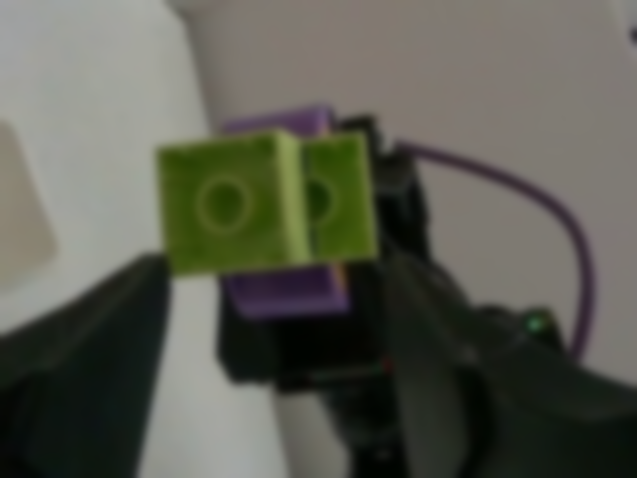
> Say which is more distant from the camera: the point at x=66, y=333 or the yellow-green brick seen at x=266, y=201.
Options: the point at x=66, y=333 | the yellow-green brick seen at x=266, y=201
the yellow-green brick seen at x=266, y=201
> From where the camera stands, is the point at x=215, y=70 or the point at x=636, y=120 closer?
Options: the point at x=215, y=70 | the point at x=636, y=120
the point at x=636, y=120
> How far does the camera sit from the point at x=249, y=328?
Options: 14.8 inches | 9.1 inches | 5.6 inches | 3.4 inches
9.1 inches
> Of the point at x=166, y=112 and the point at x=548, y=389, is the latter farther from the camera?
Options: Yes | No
No
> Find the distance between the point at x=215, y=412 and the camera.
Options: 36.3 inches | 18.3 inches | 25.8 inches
25.8 inches
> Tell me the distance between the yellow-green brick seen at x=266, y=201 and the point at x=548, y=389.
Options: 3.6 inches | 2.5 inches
3.6 inches
